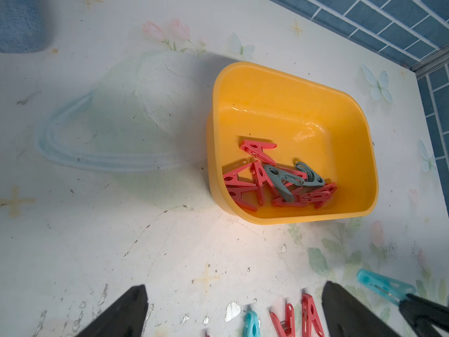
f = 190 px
Q: Which way and how far, horizontally and vertically, to line the fingers up with the red clothespin at <252, 146>?
A: 1.0 inches to the right and 0.3 inches up in the gripper frame.
Q: In the direction the gripper is pointing, how far off is the red clothespin at <252, 146>?
A: Something like 7.4 inches.
